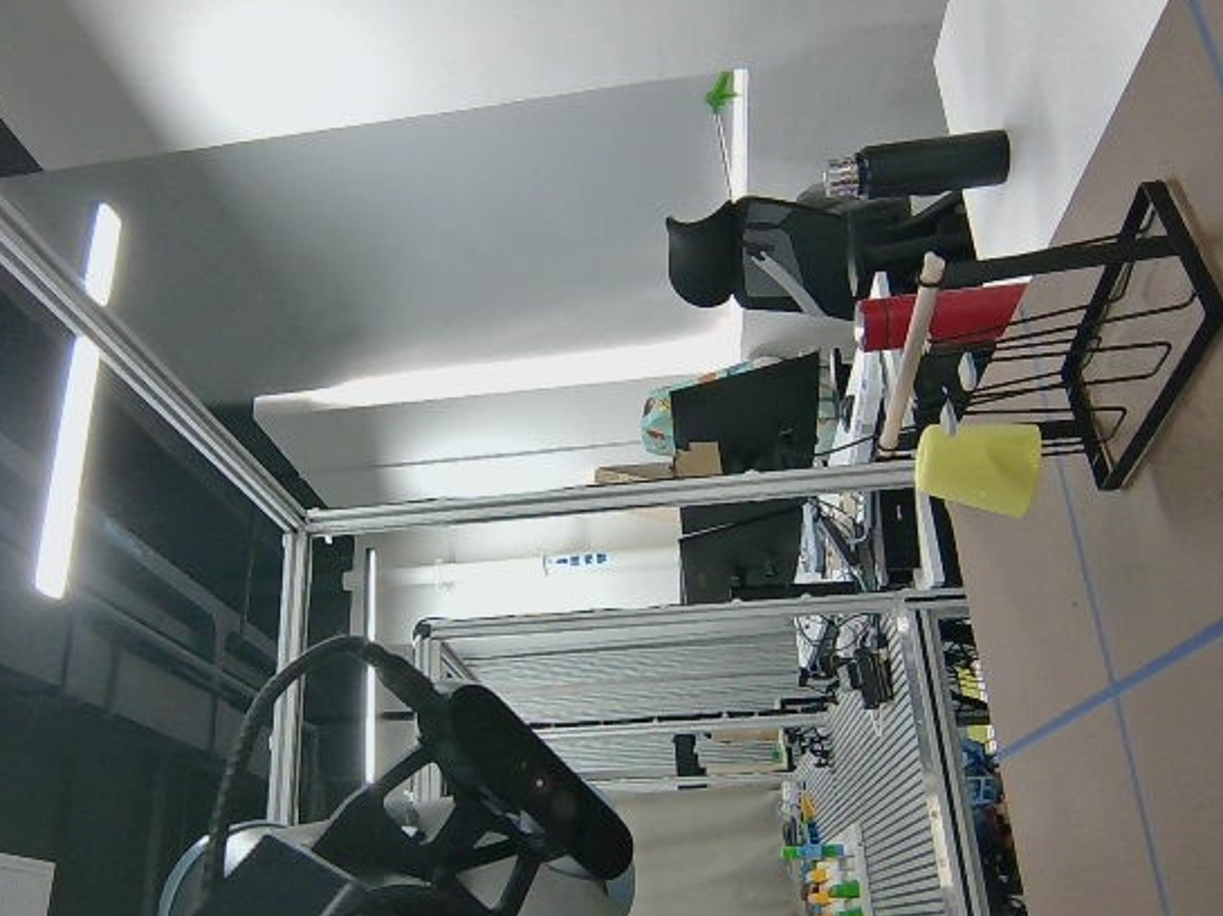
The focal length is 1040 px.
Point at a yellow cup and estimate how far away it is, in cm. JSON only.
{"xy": [988, 465], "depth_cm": 82.0}
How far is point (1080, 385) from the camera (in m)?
0.910
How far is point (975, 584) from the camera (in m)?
1.319
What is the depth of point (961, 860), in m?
1.753
